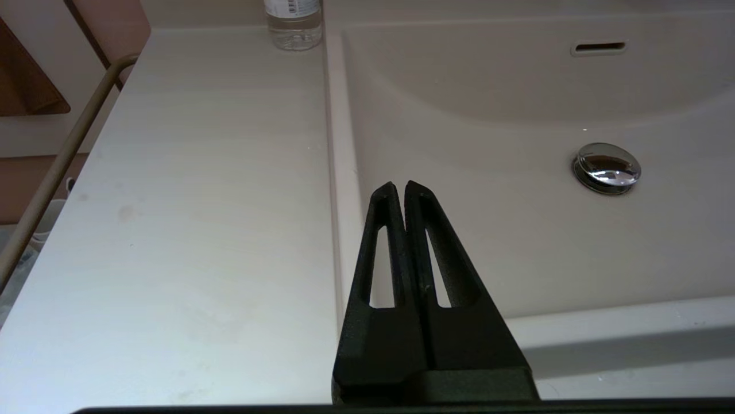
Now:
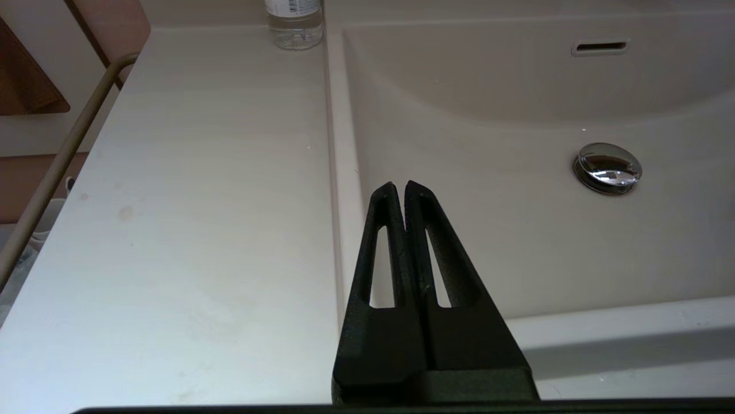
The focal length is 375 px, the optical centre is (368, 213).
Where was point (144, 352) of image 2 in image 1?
[143, 352]
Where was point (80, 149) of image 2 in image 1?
[80, 150]
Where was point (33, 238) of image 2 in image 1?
[34, 238]
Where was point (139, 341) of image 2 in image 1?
[138, 341]
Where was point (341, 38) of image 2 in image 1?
[340, 39]
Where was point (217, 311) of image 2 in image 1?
[217, 311]
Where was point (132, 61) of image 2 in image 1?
[132, 62]
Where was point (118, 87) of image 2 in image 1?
[118, 88]
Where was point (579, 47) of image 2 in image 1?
[578, 47]
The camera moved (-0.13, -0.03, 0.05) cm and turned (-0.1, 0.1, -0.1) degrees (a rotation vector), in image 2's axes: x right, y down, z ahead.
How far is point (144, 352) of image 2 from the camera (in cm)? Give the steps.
Same point in image 1: (143, 352)
Lens distortion: small
With the camera's turn undone = (143, 352) rotated by (0.1, -0.1, 0.1) degrees = (142, 351)
Disparity in x = 142 - 144 = -2 px, too small to triangulate
Depth by eye ≈ 24.8 cm
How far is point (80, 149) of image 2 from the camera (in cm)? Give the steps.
Same point in image 1: (80, 150)
Lens distortion: small
With the camera's turn undone = (80, 150) rotated by (0.1, -0.1, 0.1) degrees = (79, 149)
Disparity in x = 79 - 80 = -1 px, too small to triangulate
Depth by eye ≈ 44.4 cm
